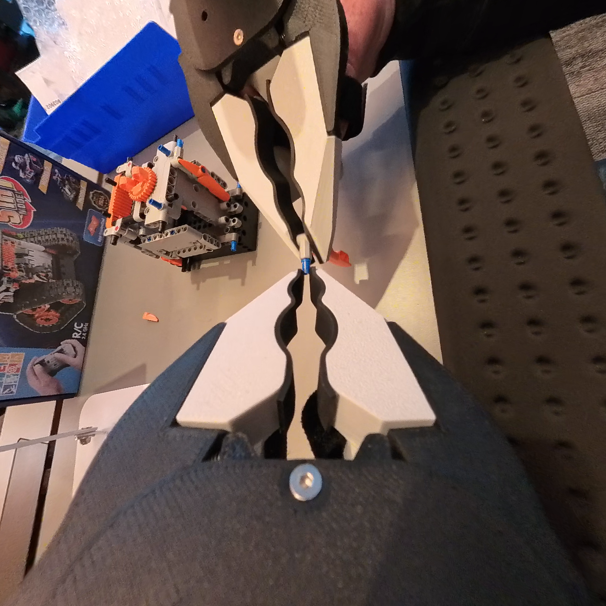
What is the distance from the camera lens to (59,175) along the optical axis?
1.230 ft

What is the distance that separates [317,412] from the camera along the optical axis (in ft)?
0.724

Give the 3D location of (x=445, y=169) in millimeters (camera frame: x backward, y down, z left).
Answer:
(-192, -99, -105)

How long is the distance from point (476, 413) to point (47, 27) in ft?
1.944

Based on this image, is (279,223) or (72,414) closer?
(279,223)

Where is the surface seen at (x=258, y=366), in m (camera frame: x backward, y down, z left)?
(-0.078, 0.018, 0.013)

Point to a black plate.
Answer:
[247, 228]

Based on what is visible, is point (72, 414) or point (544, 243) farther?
point (72, 414)

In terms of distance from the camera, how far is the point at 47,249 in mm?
357

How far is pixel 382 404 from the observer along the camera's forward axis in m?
0.067

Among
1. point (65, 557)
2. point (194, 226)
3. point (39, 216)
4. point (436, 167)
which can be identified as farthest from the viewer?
point (39, 216)

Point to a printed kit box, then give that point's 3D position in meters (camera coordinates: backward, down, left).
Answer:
(36, 255), at (-0.346, -0.061, 0.341)

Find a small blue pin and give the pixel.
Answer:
(305, 265)

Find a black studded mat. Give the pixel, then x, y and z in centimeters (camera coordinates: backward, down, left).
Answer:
(505, 255), at (-16.5, -3.0, -12.8)

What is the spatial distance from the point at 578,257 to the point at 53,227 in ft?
1.791

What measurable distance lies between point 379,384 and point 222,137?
0.156 m

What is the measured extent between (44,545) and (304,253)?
1.657 feet

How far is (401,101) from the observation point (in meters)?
0.240

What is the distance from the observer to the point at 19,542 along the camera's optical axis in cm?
37.2

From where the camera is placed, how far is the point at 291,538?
0.142ft

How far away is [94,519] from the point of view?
49 mm
